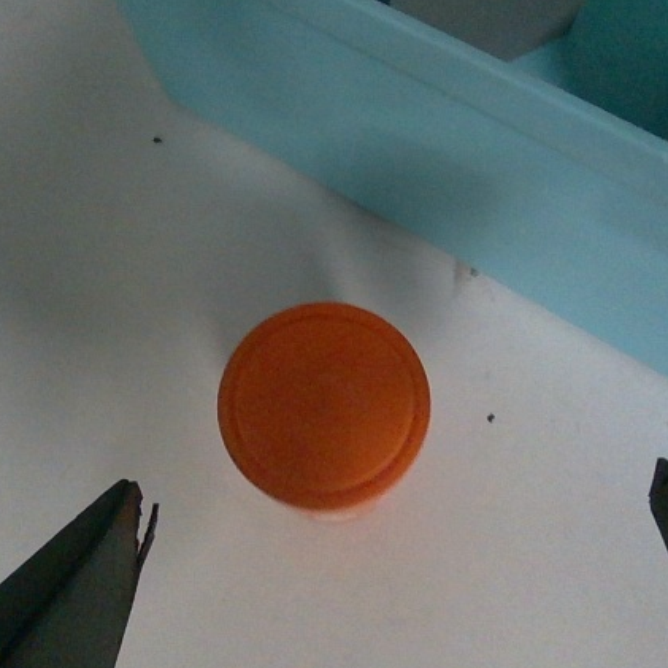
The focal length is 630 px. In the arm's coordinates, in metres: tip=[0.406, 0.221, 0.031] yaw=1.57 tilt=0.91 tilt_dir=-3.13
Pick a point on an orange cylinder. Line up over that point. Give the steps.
Orange cylinder: at (324, 403)
Spot straight below the gripper: (358, 514)
Gap right in the image ≈ -0.007 m
Gap up in the image ≈ 0.024 m
Image right, in the arm's axes = (cos(yaw), sin(yaw)) = (cos(1.57), sin(1.57)) = (0.001, 1.000)
Image up, in the arm's axes = (-sin(yaw), cos(yaw)) = (-1.000, 0.001)
Move = gap right × image right + gap up × image up = -0.007 × (0.001, 1.000) + 0.024 × (-1.000, 0.001) = (-0.024, -0.007) m
Goal = tip + move = (0.406, 0.221) + (-0.024, -0.007) = (0.382, 0.214) m
Distance to move = √((-0.024)² + (-0.007)²) = 0.025 m
Already lined up (within 0.02 m)? 0.025 ≥ 0.02, so no
